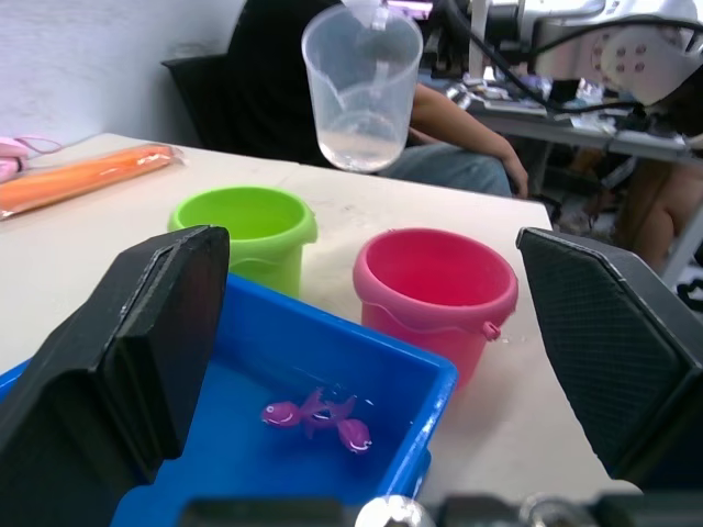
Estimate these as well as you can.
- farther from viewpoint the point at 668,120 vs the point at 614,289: the point at 668,120
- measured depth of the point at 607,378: 7 cm
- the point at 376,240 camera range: 31 cm
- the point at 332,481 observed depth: 23 cm
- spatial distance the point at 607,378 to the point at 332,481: 20 cm
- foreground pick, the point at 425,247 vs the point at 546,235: the point at 546,235
